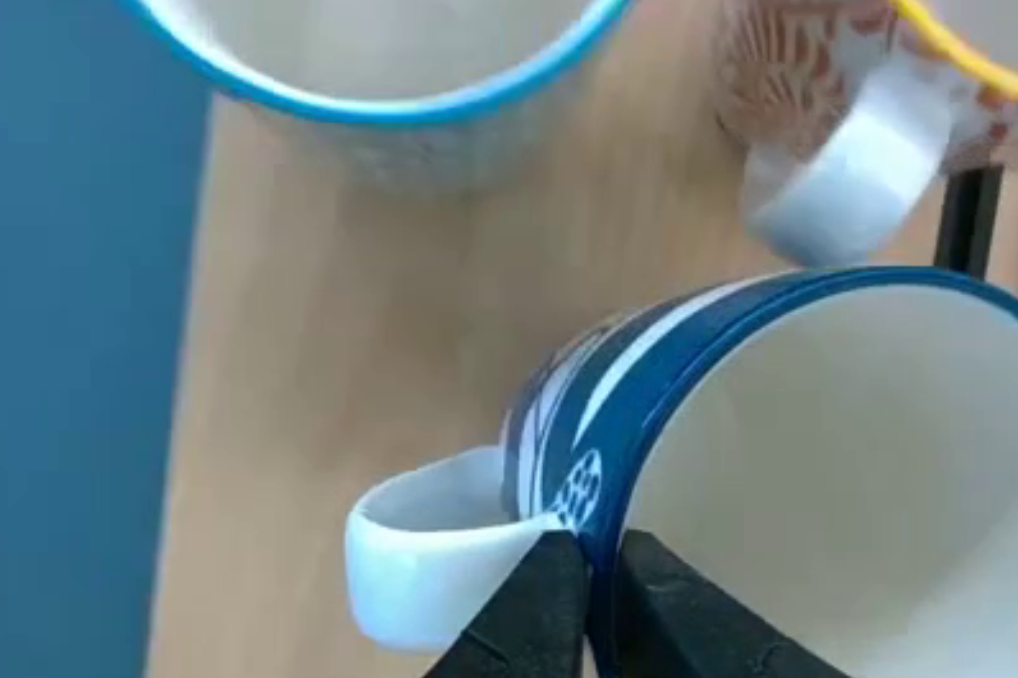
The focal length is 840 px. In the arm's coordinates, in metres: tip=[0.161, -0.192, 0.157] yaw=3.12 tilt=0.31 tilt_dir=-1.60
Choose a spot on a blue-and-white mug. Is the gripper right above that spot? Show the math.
Blue-and-white mug: at (845, 533)
Spot straight below the gripper: (566, 469)
Offset right in the picture ~ 0.041 m
Offset up in the picture ~ 0.001 m
Picture right, in the arm's axes = (cos(yaw), sin(yaw)) = (cos(3.12), sin(3.12)) = (-1.000, 0.022)
Picture up, in the arm's axes = (-sin(yaw), cos(yaw)) = (-0.022, -1.000)
Move = offset right * picture right + offset up * picture up = 0.041 * (-1.000, 0.022) + 0.001 * (-0.022, -1.000) = (-0.041, 0.000) m
Goal = tip + move = (0.161, -0.192) + (-0.041, 0.000) = (0.120, -0.192) m
Distance to move = sqrt((-0.041)**2 + 0.000**2) = 0.041 m
Lined up (within 0.02 m)? 0.041 >= 0.02, so no
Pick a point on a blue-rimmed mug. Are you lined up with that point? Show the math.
Blue-rimmed mug: at (372, 42)
Spot straight below the gripper: (566, 469)
Offset right in the picture ~ -0.054 m
Offset up in the picture ~ 0.117 m
Picture right, in the arm's axes = (cos(yaw), sin(yaw)) = (cos(3.12), sin(3.12)) = (-1.000, 0.022)
Picture up, in the arm's axes = (-sin(yaw), cos(yaw)) = (-0.022, -1.000)
Move = offset right * picture right + offset up * picture up = -0.054 * (-1.000, 0.022) + 0.117 * (-0.022, -1.000) = (0.051, -0.118) m
Goal = tip + move = (0.161, -0.192) + (0.051, -0.118) = (0.212, -0.310) m
Distance to move = sqrt(0.051**2 + (-0.118)**2) = 0.129 m
Lined up (within 0.02 m)? 0.129 >= 0.02, so no
